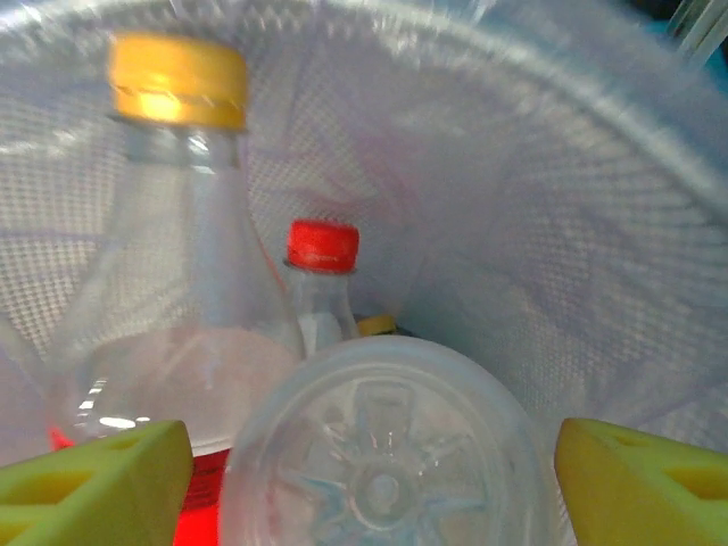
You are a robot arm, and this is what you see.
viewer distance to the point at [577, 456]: 8.5 centimetres
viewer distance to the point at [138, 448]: 7.6 centimetres
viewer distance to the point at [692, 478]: 7.0 centimetres
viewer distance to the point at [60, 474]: 7.0 centimetres
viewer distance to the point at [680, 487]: 6.3 centimetres
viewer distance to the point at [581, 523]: 8.4 centimetres
